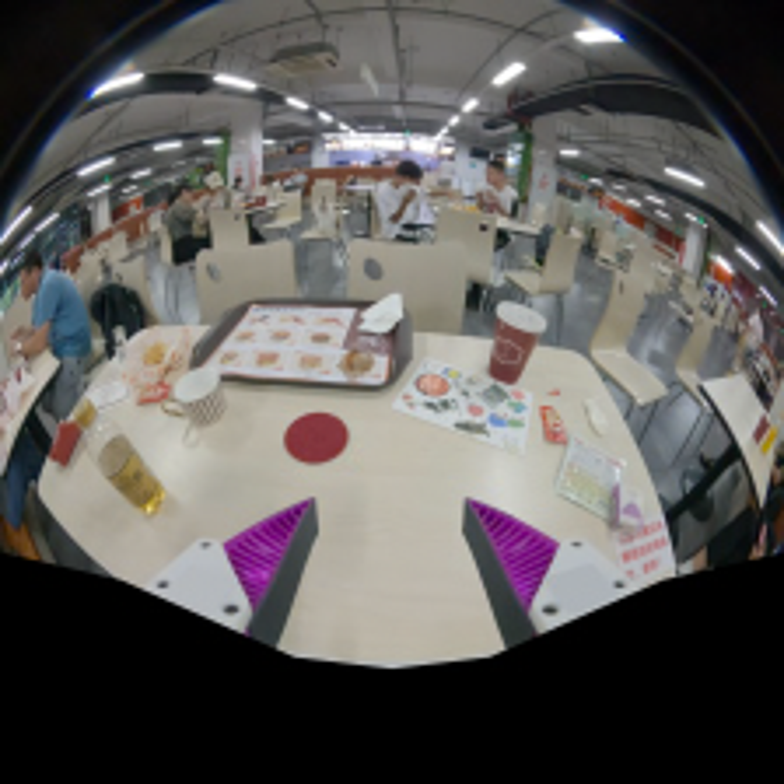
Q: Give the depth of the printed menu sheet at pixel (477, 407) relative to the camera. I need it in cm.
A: 47.8 centimetres
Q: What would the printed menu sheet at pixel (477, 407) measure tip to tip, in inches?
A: 8.0 inches
